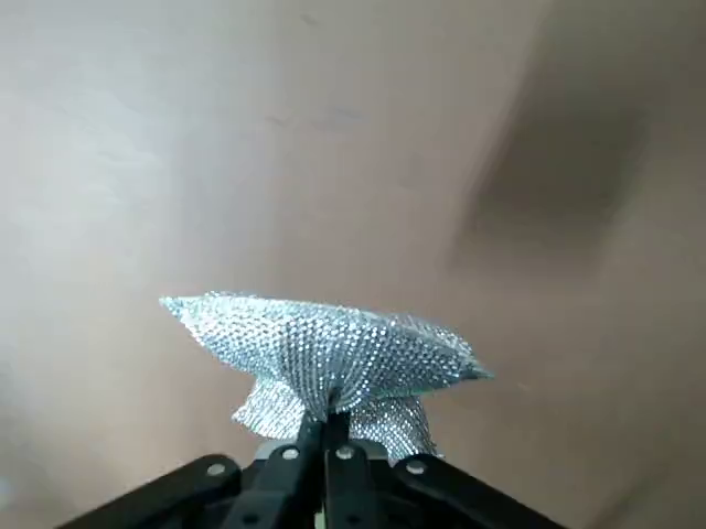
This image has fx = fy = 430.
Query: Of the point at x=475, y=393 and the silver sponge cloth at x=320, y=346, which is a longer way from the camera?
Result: the point at x=475, y=393
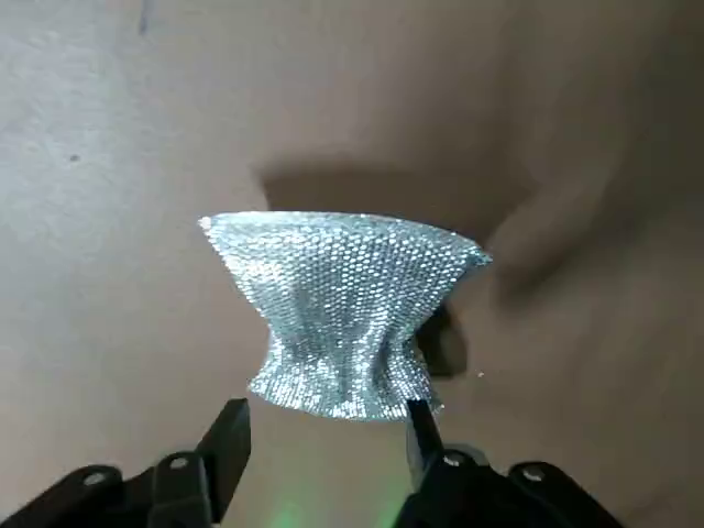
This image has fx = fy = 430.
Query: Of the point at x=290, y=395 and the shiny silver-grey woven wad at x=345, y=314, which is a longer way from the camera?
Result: the point at x=290, y=395
